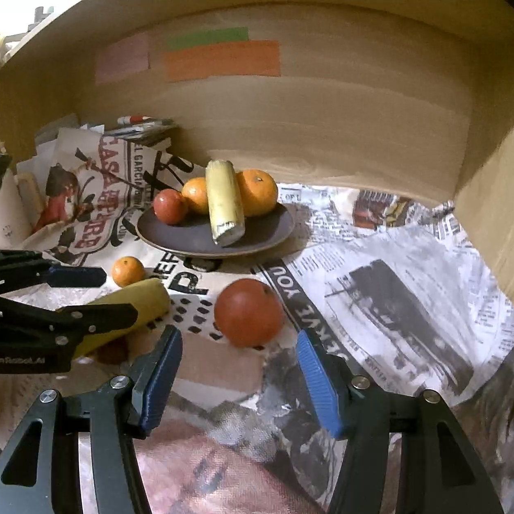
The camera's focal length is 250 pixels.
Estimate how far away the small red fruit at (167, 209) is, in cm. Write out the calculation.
Physical size ≈ 4.2 cm
Edge pixels: (158, 219), (182, 195)
Size in the image = sqrt((182 - 158)^2 + (219 - 195)^2) = 34 px
Depth = focal length * physical size / size in the image = 250 * 4.2 / 34 = 30.9 cm
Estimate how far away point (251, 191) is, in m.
0.299
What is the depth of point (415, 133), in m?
0.271
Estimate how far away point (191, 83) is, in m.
0.338
